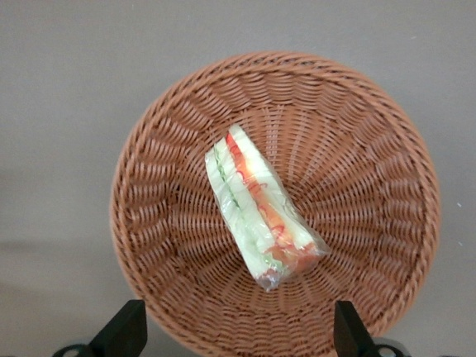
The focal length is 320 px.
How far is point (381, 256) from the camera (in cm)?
32.0
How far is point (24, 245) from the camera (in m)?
0.356
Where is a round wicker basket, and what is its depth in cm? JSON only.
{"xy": [372, 207], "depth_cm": 32.0}
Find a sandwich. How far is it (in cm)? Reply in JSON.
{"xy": [259, 211], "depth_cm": 22.9}
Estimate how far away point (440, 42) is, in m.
0.303
